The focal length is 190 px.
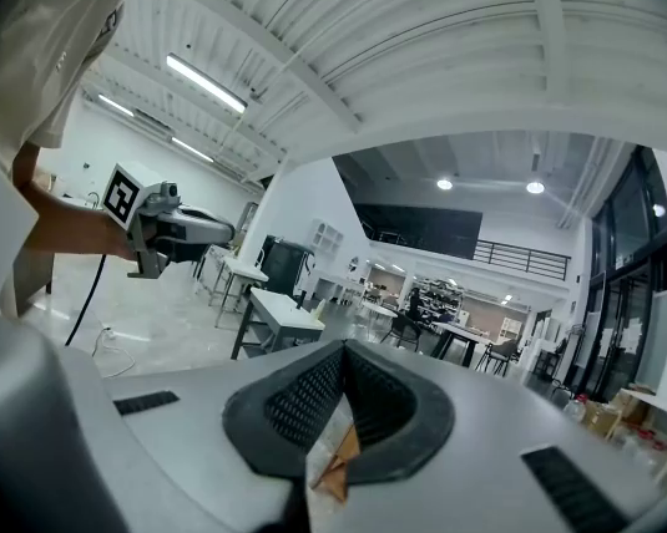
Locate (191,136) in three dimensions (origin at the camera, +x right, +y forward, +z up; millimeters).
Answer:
(-3440, 3280, 2977)

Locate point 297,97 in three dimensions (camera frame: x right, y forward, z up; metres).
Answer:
(-0.465, 1.719, 1.983)

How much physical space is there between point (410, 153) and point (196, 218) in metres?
8.072

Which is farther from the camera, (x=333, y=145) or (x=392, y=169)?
(x=392, y=169)

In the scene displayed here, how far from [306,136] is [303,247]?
1.785 meters

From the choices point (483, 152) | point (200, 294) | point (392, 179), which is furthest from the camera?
point (392, 179)

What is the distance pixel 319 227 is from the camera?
4.551m

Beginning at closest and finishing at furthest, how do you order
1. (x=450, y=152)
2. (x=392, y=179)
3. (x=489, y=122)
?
(x=489, y=122) → (x=450, y=152) → (x=392, y=179)

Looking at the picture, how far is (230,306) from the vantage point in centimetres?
291.6

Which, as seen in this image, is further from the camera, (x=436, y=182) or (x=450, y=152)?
(x=436, y=182)

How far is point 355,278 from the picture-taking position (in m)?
6.448

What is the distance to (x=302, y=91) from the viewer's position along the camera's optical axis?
1606 mm

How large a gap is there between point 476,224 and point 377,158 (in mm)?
5134

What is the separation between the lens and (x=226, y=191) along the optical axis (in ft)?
17.180

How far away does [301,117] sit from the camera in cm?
207.7

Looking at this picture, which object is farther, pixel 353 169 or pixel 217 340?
pixel 353 169

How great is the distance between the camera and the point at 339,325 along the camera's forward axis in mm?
3473

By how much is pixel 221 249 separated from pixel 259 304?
2.174 m

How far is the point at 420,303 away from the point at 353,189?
23.210ft

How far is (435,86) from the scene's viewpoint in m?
1.010

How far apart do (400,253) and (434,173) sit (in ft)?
12.224

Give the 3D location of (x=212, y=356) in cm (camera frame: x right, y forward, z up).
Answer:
(-122.3, 166.8, -92.8)

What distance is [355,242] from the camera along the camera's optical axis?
5.881 m
